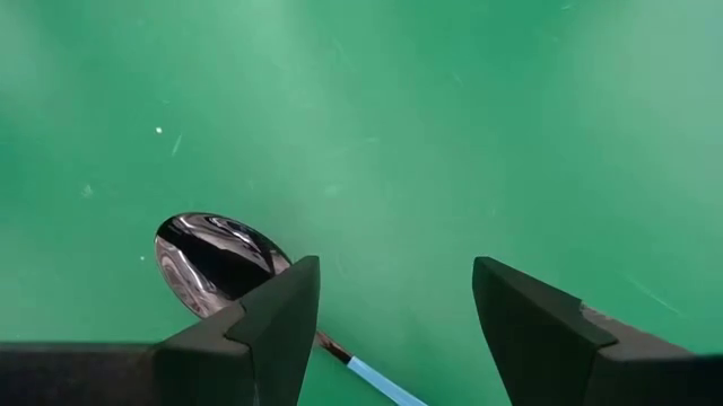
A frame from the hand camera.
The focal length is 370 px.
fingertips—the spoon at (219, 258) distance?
Around 7.5cm
